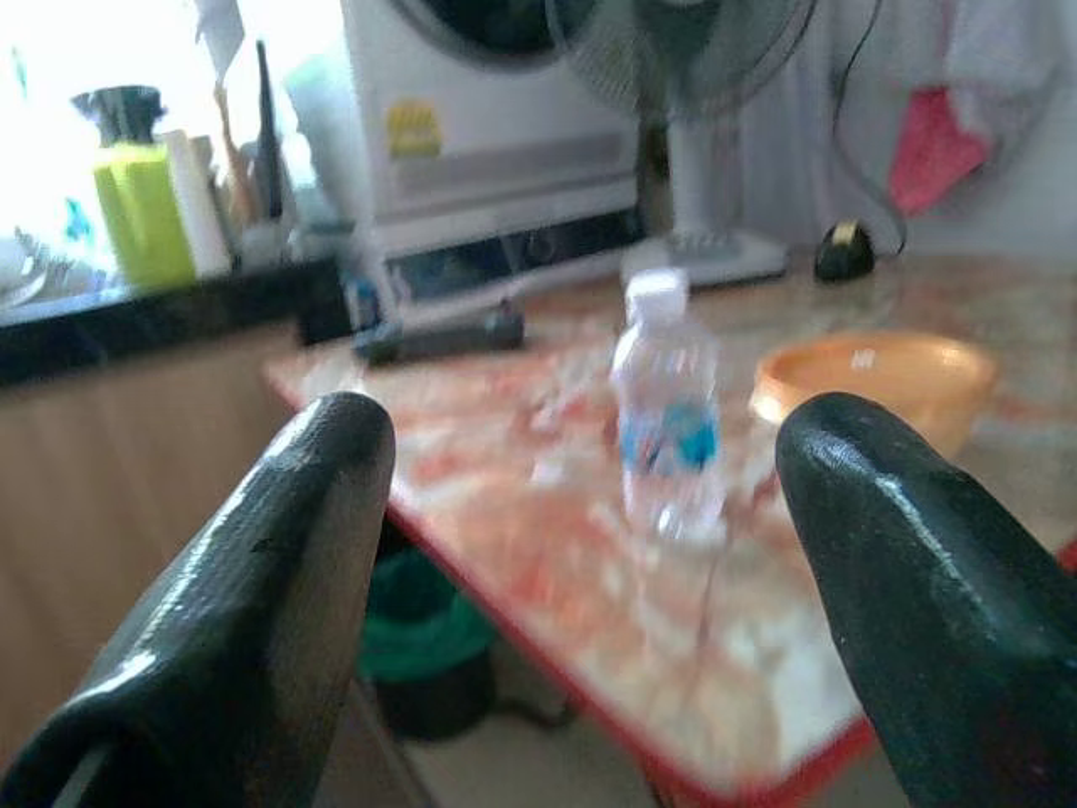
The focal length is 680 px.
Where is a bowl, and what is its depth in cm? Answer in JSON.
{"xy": [874, 386], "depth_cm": 40.6}
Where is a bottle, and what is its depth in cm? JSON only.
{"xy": [668, 414], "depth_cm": 33.3}
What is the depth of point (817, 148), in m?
1.095
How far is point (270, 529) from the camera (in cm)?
6.7
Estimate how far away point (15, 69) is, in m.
1.304
